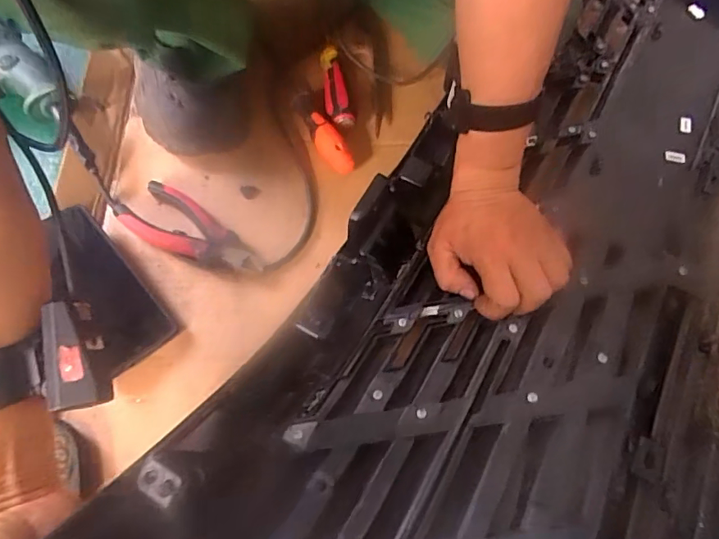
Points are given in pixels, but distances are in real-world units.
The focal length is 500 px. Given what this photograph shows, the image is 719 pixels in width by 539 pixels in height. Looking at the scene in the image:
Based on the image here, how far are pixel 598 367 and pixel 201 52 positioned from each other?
1.518ft

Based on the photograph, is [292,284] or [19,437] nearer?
[19,437]

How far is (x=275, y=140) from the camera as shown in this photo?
1.767 ft

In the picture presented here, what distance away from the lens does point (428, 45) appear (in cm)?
49.8

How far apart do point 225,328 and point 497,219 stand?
262 mm

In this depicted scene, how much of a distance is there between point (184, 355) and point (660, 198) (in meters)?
0.484

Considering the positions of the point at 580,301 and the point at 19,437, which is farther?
the point at 580,301

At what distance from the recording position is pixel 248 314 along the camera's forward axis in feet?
1.549

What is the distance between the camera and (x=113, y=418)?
428mm

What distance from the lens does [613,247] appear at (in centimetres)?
43.9

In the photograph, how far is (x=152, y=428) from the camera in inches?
16.77

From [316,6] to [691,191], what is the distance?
0.469 meters

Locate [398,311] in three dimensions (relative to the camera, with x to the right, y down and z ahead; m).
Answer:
(0.033, 0.037, 0.435)

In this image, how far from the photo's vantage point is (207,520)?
1.027ft

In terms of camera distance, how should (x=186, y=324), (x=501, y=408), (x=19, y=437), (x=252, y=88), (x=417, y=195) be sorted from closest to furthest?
(x=19, y=437)
(x=501, y=408)
(x=186, y=324)
(x=417, y=195)
(x=252, y=88)

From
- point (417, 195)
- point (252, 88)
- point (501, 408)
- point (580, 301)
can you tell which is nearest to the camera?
point (501, 408)

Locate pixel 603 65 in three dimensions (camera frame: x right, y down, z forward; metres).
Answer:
(0.268, -0.224, 0.550)

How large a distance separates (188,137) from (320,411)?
314 mm

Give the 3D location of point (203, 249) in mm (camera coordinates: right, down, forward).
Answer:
(-146, -19, 469)

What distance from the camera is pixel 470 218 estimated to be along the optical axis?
1.381ft

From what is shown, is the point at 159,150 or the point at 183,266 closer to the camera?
the point at 183,266

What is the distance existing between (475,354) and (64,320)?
0.992ft

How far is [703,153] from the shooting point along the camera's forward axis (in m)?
0.522
